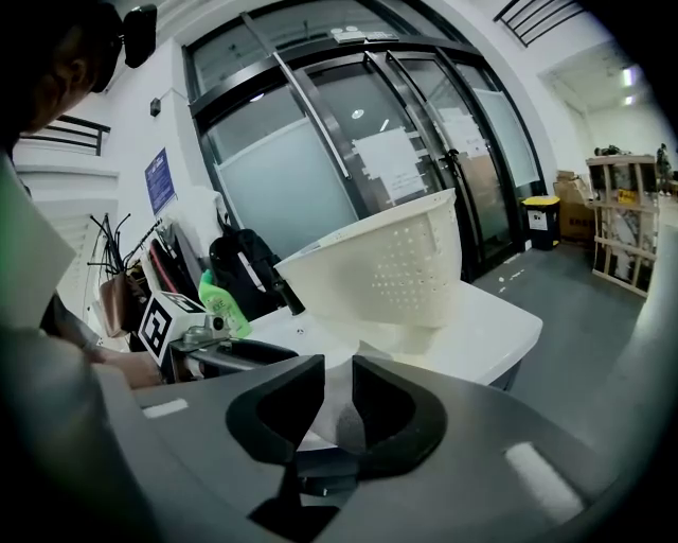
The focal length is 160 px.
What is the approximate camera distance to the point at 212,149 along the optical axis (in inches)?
39.83

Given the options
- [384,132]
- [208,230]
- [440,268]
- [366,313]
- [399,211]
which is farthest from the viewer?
[384,132]

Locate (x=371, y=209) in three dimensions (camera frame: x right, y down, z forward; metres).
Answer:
(0.238, -0.479, 1.133)

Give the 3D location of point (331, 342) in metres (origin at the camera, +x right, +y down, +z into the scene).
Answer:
(-0.014, 0.119, 0.269)

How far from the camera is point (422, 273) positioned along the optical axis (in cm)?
15.4

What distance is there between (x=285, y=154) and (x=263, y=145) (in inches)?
8.71

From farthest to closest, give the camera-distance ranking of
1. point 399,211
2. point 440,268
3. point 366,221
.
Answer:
point 366,221, point 399,211, point 440,268

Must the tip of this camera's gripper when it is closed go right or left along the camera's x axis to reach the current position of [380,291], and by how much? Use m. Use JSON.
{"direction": "right", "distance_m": 0.060}

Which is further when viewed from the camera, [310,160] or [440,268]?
[310,160]

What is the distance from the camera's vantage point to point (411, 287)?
172 mm

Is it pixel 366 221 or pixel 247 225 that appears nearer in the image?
pixel 366 221

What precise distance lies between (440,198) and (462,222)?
4.322 ft

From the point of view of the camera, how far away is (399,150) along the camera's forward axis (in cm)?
106.4

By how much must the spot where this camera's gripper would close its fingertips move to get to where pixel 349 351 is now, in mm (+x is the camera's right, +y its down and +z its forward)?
(22, 61, 117)

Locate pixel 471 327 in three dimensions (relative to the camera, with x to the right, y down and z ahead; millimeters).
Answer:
(159, 63, 155)

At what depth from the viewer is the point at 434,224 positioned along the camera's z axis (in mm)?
127

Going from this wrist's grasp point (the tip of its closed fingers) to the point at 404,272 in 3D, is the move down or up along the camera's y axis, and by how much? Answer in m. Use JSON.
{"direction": "up", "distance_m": 0.055}

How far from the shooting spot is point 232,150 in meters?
1.038

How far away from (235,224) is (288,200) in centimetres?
47.7

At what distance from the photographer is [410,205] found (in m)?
0.337

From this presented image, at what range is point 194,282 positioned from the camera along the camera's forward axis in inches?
24.52

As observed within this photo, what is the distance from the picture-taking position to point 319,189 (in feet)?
3.813

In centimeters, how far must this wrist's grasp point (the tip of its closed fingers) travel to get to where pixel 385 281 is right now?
11.2

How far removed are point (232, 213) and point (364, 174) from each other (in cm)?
110.4

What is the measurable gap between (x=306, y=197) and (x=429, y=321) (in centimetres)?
124.3

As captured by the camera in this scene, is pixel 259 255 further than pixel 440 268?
Yes

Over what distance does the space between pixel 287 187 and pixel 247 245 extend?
0.699 meters
